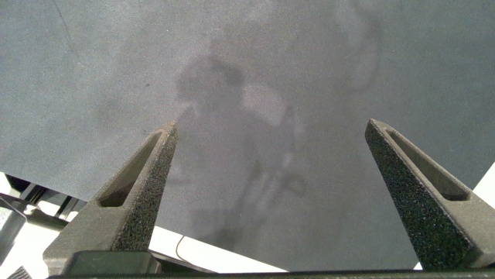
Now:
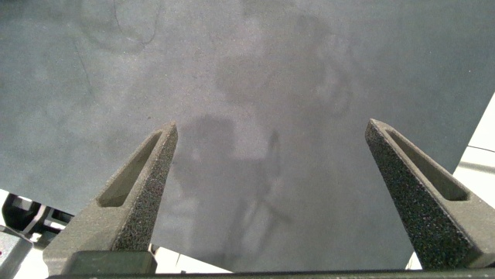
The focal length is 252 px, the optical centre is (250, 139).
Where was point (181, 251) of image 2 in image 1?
[186, 234]
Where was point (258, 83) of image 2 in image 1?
[282, 45]
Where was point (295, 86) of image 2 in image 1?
[328, 50]
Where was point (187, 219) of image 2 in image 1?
[193, 202]
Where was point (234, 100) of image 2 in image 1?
[252, 66]
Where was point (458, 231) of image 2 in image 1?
on the gripper
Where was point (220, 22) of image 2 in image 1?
out of view
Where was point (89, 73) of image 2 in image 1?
[68, 24]
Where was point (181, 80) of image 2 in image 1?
[186, 38]
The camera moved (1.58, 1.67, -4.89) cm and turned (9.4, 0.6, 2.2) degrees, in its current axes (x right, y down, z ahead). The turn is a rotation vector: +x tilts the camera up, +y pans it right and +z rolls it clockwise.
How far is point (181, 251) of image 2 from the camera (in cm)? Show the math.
Same point in image 1: (186, 234)
Lens distortion: small
Without the rotation = (186, 234) rotated by (-9.4, -0.6, -2.2) degrees = (183, 288)
Shift in y = 288 - 251 = 37 px
Pixels from centre = 288 - 139 = 149 px
Depth = (focal length * move down - pixels from centre * move ahead) / shift = (252 * 1.67 - 149 * (-4.89)) / 37 = (420.84 - (-728.61)) / 37 = 1149.45 / 37 = 31.1 cm
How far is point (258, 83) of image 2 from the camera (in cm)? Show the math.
Same point in image 1: (282, 45)
Lens distortion: small
Without the rotation = (282, 45) rotated by (-9.4, -0.6, -2.2) degrees = (275, 89)
Shift in x = 275 - 258 = 17 px
Pixels from centre = 275 - 250 = 25 px
Depth = (focal length * move right - pixels from centre * move ahead) / shift = (252 * 1.58 - 25 * (-4.89)) / 17 = (398.16 - (-122.25)) / 17 = 520.41 / 17 = 30.6 cm
